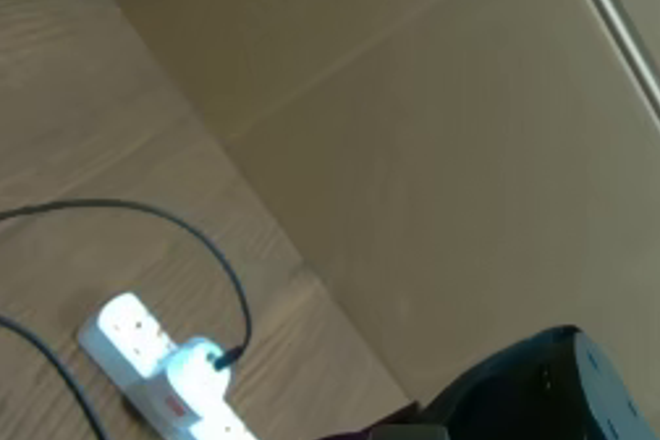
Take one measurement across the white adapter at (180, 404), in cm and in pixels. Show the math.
Actual size ≈ 6.6 cm
Endpoints: (155, 427), (223, 369)
Size in pixels = √((223 - 155)² + (427 - 369)²) = 89 px
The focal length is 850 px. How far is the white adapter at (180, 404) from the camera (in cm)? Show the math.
Distance from the camera = focal length · actual size / size in pixels = 850 · 6.6 / 89 = 63.0 cm
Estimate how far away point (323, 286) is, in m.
1.018
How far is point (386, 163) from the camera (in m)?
0.957
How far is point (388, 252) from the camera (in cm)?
99.7
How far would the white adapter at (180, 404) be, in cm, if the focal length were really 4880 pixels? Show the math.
Distance from the camera = focal length · actual size / size in pixels = 4880 · 6.6 / 89 = 361.9 cm
